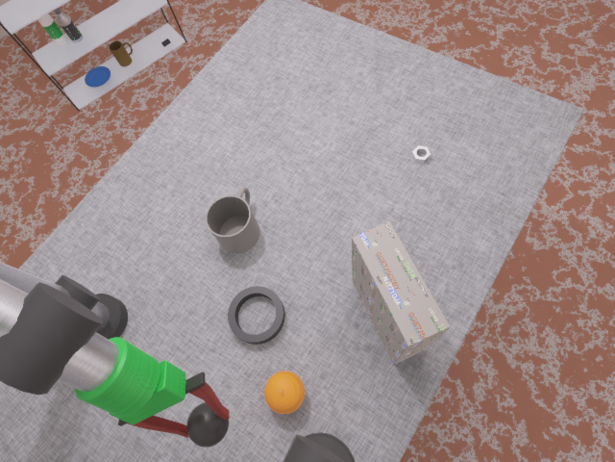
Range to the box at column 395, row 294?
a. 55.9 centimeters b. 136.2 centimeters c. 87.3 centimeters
a
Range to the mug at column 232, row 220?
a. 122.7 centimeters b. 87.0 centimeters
b
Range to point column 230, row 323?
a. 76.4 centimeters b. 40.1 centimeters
a
